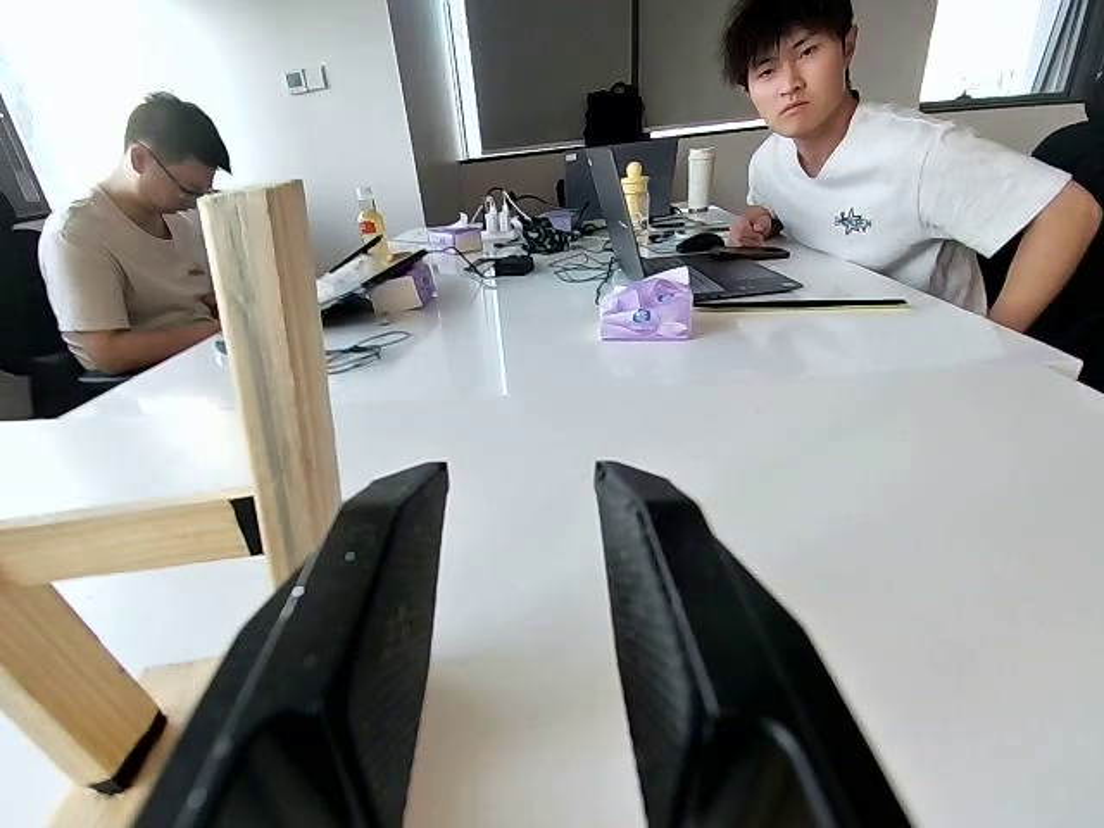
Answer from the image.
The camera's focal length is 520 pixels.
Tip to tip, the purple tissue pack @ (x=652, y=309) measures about 12 cm.
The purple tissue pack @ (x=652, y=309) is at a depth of 67 cm.
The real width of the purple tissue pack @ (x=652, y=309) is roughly 8 cm.
